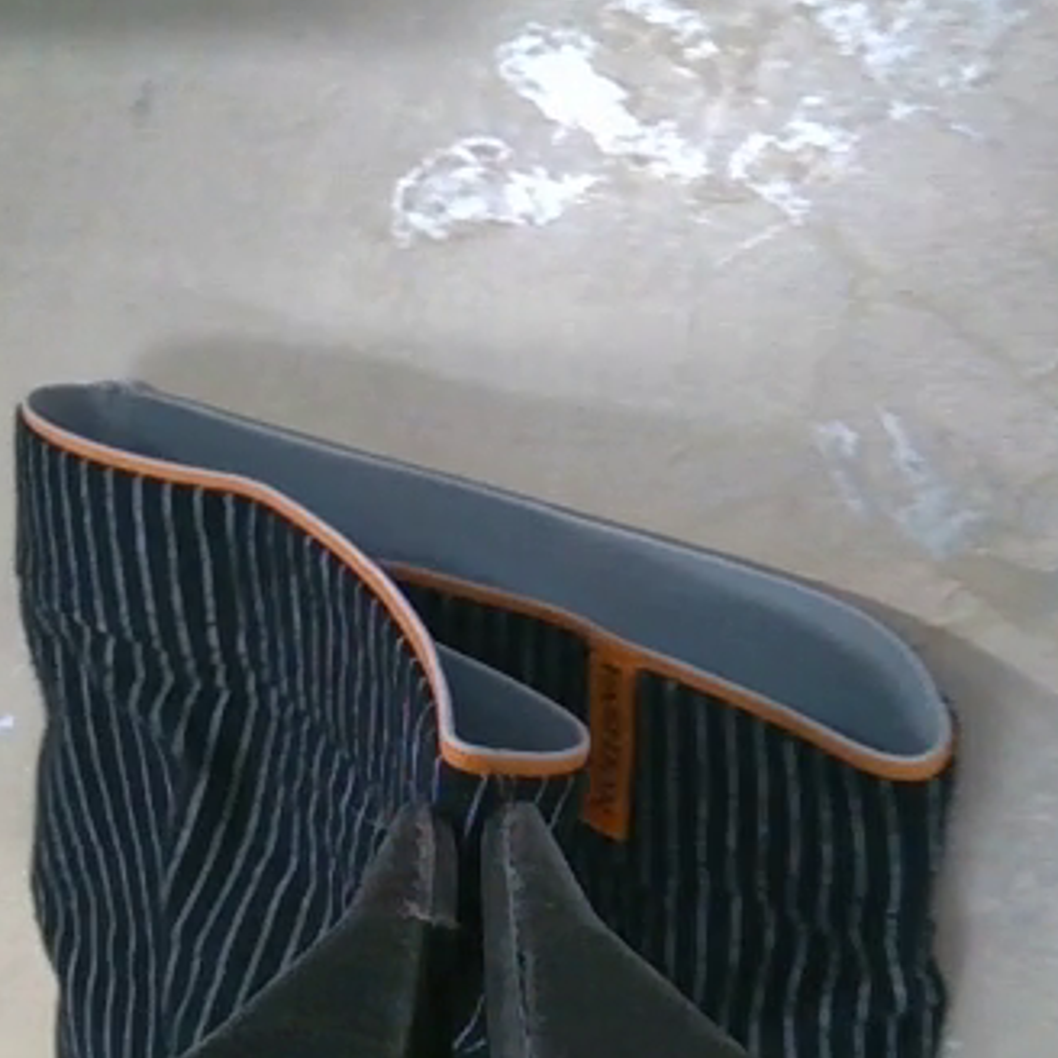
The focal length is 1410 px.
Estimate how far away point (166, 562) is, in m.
0.221
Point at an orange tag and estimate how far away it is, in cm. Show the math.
Pixel: (608, 678)
Edges: (606, 836), (613, 656)
Apparent span = √((613 − 606)² + (836 − 656)²) = 180 px
True span ≈ 2.7 cm
Depth = focal length × true span / apparent span = 1410 × 2.7 / 180 = 21.2 cm
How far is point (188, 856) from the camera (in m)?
0.238
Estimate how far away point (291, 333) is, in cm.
22.6
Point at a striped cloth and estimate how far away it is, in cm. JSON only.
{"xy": [343, 633], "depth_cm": 19.5}
